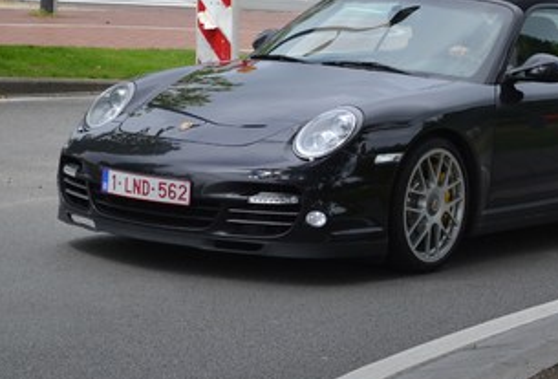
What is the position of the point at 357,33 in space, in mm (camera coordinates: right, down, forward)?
(396, -783, 10443)

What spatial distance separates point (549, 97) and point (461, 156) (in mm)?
788

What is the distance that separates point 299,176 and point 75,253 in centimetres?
125

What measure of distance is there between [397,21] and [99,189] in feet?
6.37

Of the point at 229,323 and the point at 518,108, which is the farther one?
the point at 518,108

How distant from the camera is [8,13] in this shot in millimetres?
26225

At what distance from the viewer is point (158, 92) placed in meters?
9.81

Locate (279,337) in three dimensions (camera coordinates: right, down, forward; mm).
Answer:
(0, 569, 8013)

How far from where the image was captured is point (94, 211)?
31.2 feet

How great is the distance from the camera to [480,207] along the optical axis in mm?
9911

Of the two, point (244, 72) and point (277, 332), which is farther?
point (244, 72)

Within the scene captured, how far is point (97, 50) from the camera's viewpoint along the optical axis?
20.7 metres

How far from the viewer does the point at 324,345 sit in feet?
26.0

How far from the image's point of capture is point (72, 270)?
30.2 ft

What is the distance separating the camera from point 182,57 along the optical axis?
21.1 metres

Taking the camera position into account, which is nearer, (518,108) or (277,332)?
(277,332)

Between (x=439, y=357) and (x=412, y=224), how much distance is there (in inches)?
91.2

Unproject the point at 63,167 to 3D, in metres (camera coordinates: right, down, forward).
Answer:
(-1.00, -0.10, 9.73)

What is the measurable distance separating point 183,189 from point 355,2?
2064mm

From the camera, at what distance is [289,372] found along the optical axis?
24.2ft

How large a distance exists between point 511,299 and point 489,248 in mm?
1530
